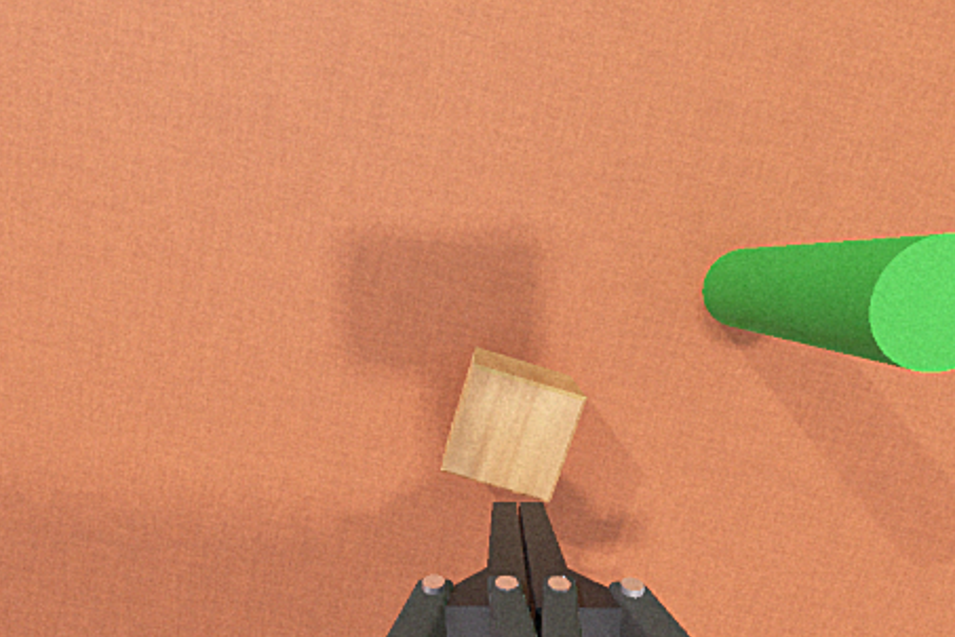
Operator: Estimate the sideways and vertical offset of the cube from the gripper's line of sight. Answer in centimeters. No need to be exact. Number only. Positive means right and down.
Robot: [0, -3]
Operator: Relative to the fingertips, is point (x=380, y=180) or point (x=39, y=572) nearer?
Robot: point (x=380, y=180)
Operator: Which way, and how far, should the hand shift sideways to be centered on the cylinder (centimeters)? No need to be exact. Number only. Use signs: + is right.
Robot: 6
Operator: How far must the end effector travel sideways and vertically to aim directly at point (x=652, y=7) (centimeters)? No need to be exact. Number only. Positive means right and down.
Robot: [4, -15]
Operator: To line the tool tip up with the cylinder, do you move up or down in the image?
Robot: up
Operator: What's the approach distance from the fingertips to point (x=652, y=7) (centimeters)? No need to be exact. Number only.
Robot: 4
